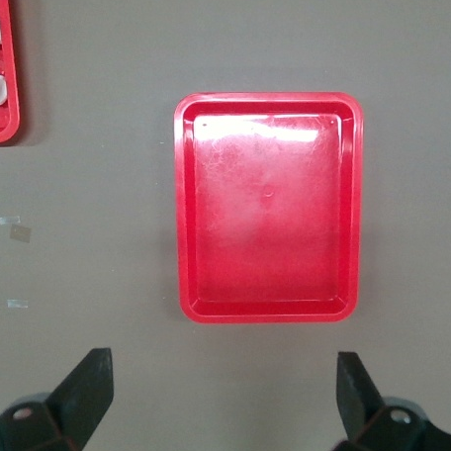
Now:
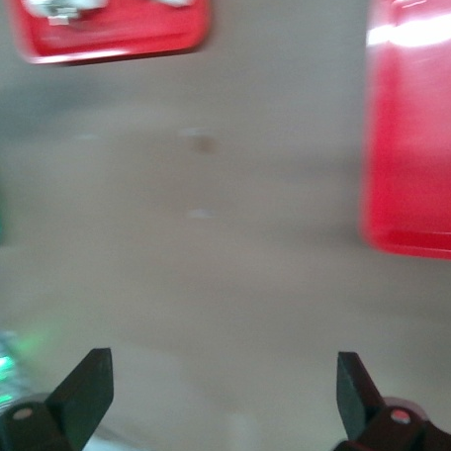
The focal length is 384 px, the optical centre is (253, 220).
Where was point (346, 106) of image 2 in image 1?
[158, 198]
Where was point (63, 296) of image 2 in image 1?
out of view
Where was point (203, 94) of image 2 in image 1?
[19, 185]
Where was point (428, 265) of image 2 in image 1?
[240, 331]
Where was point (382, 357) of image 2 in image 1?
[211, 427]
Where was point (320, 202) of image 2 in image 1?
[141, 283]
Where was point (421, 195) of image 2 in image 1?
[227, 271]
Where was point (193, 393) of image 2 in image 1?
out of view
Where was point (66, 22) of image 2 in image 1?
out of view
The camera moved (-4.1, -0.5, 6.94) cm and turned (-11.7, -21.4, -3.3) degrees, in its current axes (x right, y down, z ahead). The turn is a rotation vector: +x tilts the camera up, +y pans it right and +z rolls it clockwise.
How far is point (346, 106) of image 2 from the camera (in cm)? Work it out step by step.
In image 1: (158, 198)
Lens distortion: small
With the camera's turn undone = (158, 198) rotated by (11.7, 21.4, 3.3) degrees = (307, 116)
Disparity in x = 307 - 346 = -39 px
Pixels from centre = 307 - 253 = 54 px
Depth = (focal length × move right - pixels from centre × move ahead) / disparity = (384 × (-4.1) - 54 × 6.94) / (-39) = (-1574.4 - 374.76) / (-39) = -1949.16 / (-39) = 50.0 cm
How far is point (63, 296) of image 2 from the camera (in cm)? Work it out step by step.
In image 1: out of view, so can't triangulate
Estimated depth ≈ 81.2 cm
